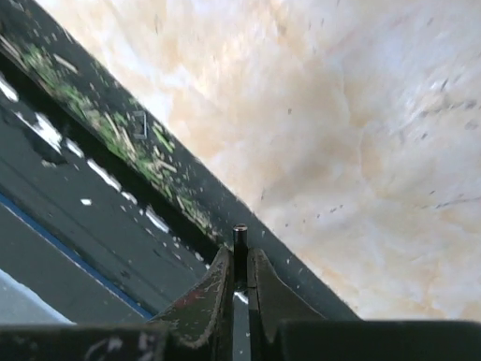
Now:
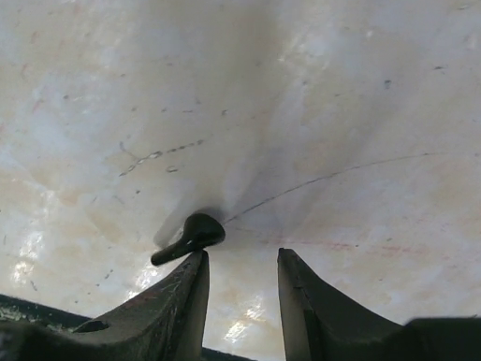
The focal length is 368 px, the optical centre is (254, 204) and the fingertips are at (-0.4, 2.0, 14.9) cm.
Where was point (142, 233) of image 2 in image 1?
[397, 178]
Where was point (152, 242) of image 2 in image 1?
[398, 192]
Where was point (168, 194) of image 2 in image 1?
[450, 150]
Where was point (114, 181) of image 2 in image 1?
[410, 118]
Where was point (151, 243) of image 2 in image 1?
[397, 192]
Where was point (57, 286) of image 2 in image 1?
[282, 203]
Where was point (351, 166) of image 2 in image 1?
out of view
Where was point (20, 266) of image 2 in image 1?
[267, 171]
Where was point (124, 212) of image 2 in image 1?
[397, 152]
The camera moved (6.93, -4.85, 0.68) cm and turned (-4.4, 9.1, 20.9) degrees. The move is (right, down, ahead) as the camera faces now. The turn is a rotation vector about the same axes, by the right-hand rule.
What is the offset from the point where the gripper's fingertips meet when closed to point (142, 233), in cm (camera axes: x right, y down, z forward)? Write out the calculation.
In image 1: (397, 178)
Lens distortion: small
Corrected for the turn = (397, 178) rotated by (4.4, -9.1, -20.9) degrees = (313, 114)
Disparity in x = 313 - 142 = 171 px
Pixels from centre = 313 - 254 = 59 px
Depth = (focal length * move right - pixels from centre * move ahead) / disparity = (368 * 6.93 - 59 * 0.68) / 171 = (2550.24 - 40.12) / 171 = 2510.12 / 171 = 14.7 cm
Right of the camera = (x - centre x) * depth / focal length = (142 - 254) * 14.7 / 368 = -4.5 cm
Down from the camera = (y - centre y) * depth / focal length = (233 - 204) * 14.7 / 368 = 1.2 cm
From the fingertips = (right, down, depth) - fingertips = (-4.5, 1.2, 14.7) - (-0.4, 2.0, 14.9) = (-4.1, -0.8, -0.2) cm
Between the fingers? maybe
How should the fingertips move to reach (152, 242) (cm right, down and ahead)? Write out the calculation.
In image 1: (398, 192)
Lens distortion: small
Corrected for the turn = (398, 192) rotated by (4.4, -9.1, -20.9) degrees = (318, 127)
Disparity in x = 318 - 152 = 166 px
Pixels from centre = 318 - 254 = 64 px
Depth = (focal length * move right - pixels from centre * move ahead) / disparity = (368 * 6.93 - 64 * 0.68) / 166 = (2550.24 - 43.52) / 166 = 2506.72 / 166 = 15.1 cm
Right of the camera = (x - centre x) * depth / focal length = (152 - 254) * 15.1 / 368 = -4.2 cm
Down from the camera = (y - centre y) * depth / focal length = (242 - 204) * 15.1 / 368 = 1.6 cm
From the fingertips = (right, down, depth) - fingertips = (-4.2, 1.6, 15.1) - (-0.4, 2.0, 14.9) = (-3.8, -0.4, 0.2) cm
Between the fingers? maybe
